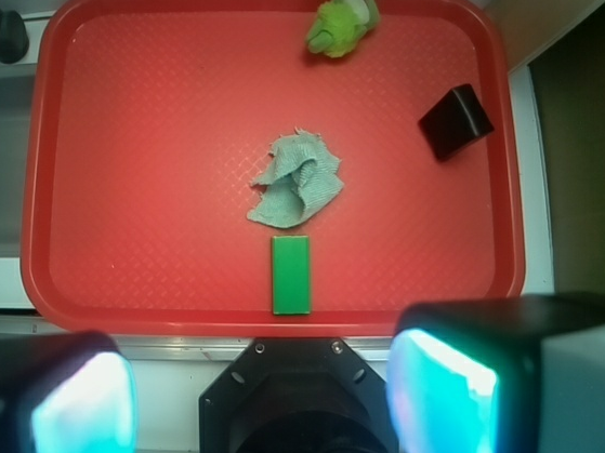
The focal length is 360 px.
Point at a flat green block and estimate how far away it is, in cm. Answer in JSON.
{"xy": [291, 275], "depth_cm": 27.9}
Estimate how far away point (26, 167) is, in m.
0.28
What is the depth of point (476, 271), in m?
0.29
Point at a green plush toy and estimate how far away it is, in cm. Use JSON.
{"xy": [343, 23], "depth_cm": 28.0}
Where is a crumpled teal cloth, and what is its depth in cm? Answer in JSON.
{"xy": [298, 180], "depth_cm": 27.7}
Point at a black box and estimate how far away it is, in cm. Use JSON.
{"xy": [456, 122], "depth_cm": 26.6}
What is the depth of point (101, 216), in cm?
29.5
